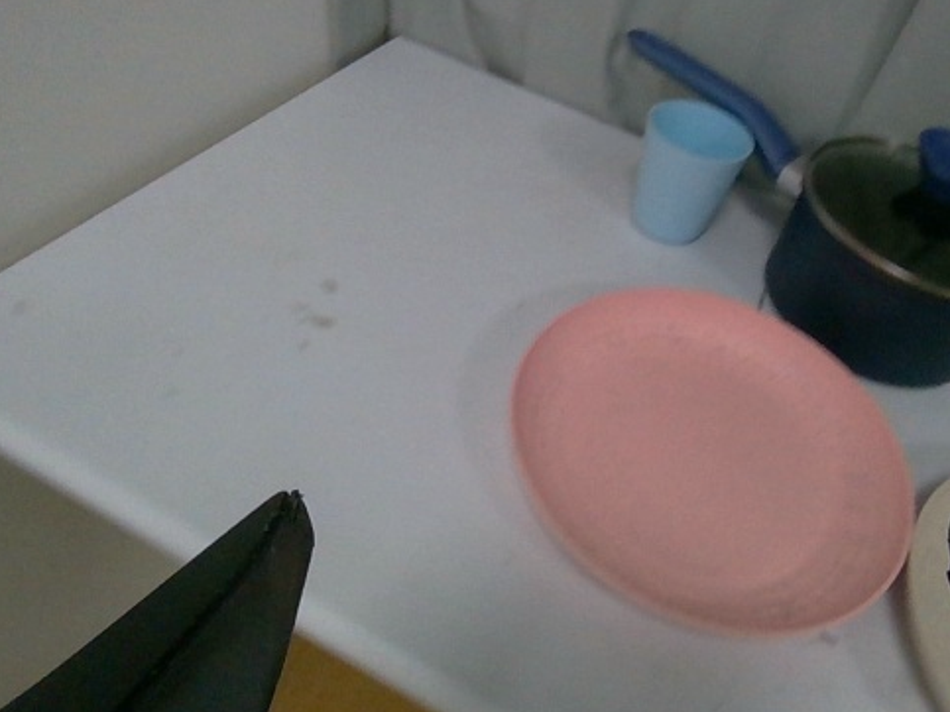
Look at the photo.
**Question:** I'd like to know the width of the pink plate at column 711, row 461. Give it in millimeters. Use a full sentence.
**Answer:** The pink plate at column 711, row 461 measures 227 mm across.

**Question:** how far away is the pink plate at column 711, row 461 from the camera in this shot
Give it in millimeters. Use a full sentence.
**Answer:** Seen from the camera, the pink plate at column 711, row 461 lies at a depth of 453 mm.

